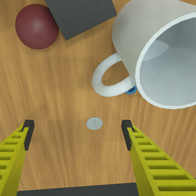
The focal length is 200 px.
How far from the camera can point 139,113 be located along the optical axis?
0.297 m

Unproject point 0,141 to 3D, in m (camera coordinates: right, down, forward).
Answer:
(-0.153, 0.068, 0.297)

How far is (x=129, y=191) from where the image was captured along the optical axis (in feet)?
5.800

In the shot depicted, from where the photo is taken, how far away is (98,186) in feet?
5.529

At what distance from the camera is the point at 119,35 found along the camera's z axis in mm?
193

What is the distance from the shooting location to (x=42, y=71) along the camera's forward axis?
0.790ft

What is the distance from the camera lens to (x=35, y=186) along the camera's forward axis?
0.368 metres

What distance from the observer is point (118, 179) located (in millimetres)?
383

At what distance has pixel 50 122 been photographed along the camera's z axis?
0.944ft

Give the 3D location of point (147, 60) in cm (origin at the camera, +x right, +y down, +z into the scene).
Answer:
(5.9, -4.5, 24.6)

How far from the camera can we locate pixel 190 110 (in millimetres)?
304
